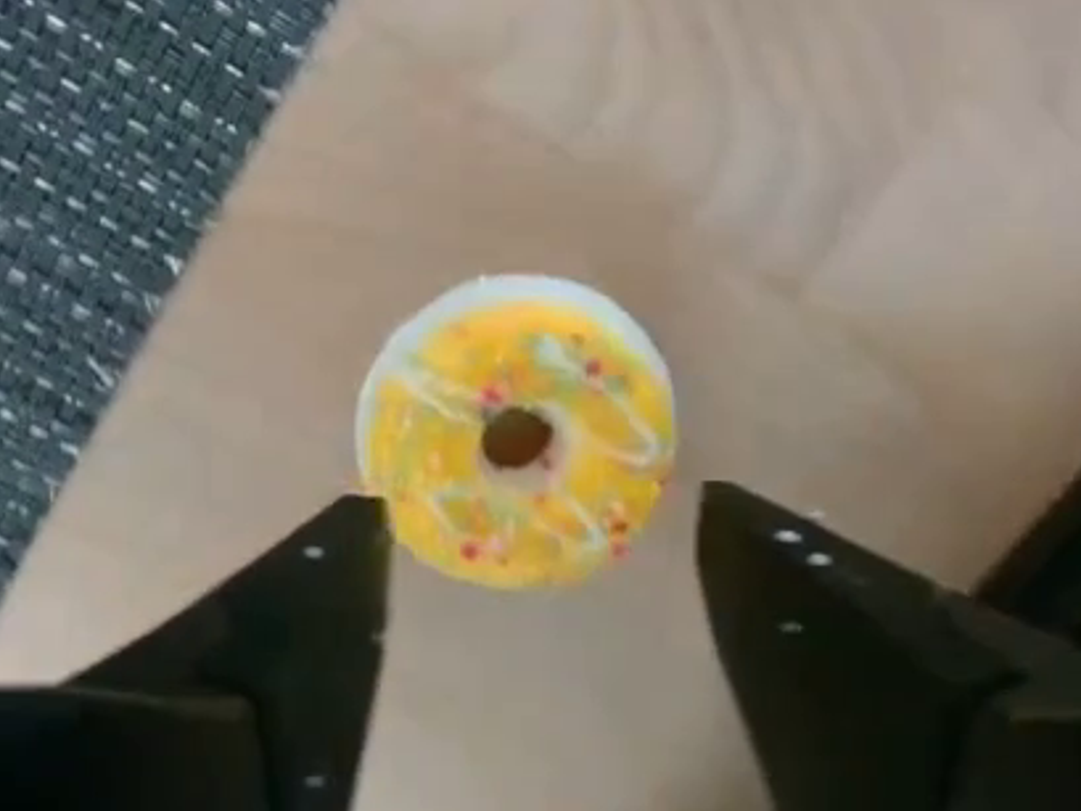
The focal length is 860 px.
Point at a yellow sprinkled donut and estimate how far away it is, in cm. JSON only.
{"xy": [516, 418], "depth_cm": 13.0}
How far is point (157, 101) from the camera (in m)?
0.12
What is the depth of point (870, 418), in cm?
14.8
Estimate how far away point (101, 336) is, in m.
0.13
